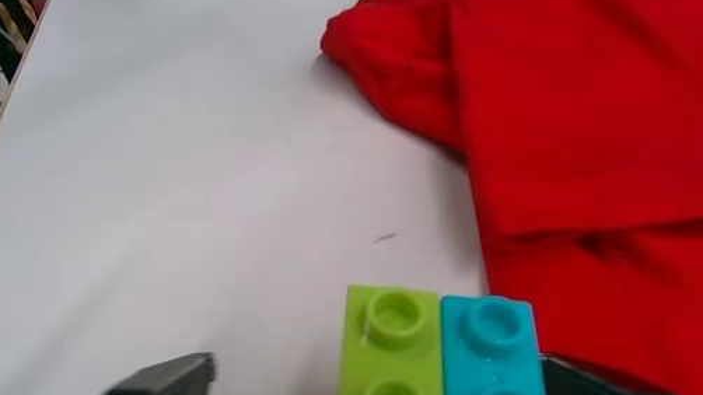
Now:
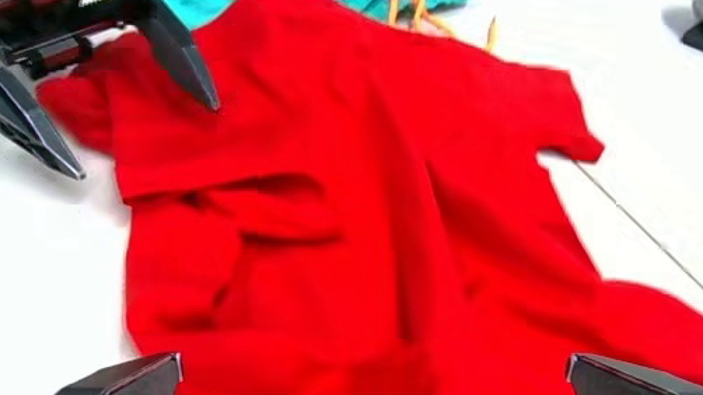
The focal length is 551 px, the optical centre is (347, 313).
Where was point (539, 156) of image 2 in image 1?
out of view
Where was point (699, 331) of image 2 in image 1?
out of view
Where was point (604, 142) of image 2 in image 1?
out of view
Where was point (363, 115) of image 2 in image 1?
out of view
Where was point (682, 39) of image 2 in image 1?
out of view
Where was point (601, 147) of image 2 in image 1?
out of view
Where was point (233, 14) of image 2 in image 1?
out of view
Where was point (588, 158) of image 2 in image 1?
out of view
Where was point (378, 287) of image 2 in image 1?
out of view
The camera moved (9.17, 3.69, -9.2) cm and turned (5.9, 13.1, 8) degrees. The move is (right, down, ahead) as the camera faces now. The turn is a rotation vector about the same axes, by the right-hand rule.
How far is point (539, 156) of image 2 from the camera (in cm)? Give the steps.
In image 1: out of view, so can't triangulate
Depth by eye ≈ 33.4 cm
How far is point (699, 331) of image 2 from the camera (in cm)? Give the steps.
In image 1: out of view, so can't triangulate
Depth by eye ≈ 23.9 cm
